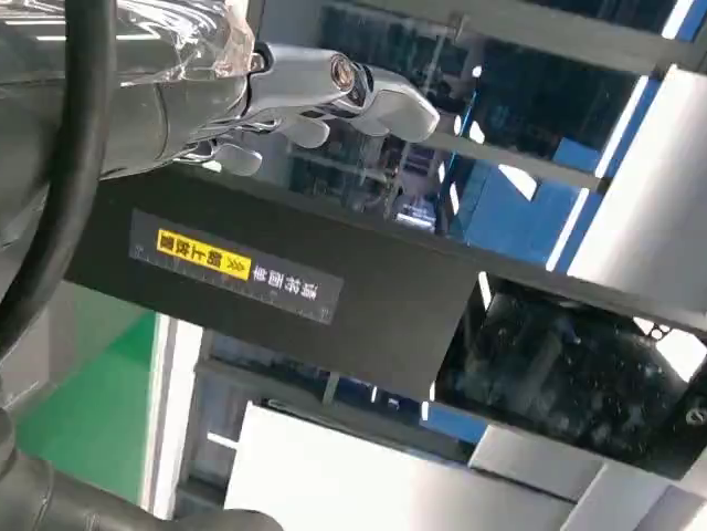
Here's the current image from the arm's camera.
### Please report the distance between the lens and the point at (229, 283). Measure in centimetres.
44.7

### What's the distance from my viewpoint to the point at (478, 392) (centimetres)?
44.3

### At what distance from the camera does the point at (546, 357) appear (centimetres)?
42.3

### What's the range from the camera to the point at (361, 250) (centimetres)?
42.4

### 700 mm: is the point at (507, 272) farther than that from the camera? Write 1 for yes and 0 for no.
0

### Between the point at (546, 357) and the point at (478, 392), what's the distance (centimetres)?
6.7

